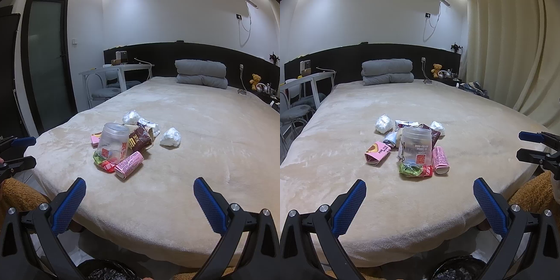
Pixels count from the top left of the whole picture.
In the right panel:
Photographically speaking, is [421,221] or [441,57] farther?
[441,57]

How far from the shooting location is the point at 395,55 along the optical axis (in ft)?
5.55

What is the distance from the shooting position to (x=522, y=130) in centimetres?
56.4

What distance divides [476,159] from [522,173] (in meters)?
0.19

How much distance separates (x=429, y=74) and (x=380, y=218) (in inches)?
89.35

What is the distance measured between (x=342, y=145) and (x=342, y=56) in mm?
1802

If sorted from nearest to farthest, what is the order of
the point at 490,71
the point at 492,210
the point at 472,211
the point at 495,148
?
the point at 492,210 < the point at 472,211 < the point at 495,148 < the point at 490,71

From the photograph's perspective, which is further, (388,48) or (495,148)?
(388,48)

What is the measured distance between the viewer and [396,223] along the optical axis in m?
0.18

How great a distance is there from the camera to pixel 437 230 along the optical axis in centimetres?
19.2

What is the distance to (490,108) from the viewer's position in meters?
0.85

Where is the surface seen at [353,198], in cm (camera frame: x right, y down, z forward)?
(-5.0, 4.3, 8.3)

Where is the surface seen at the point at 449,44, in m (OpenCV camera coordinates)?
(0.531, -1.768, 1.967)

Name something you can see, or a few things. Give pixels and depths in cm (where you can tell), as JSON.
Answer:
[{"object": "bed", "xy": [442, 103], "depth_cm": 73.4}, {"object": "clear plastic jar", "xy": [416, 146]}]

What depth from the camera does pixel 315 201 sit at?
16.9 centimetres

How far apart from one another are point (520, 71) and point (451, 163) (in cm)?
150.1

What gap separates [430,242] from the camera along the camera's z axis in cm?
20.4

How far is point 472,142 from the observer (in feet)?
1.32
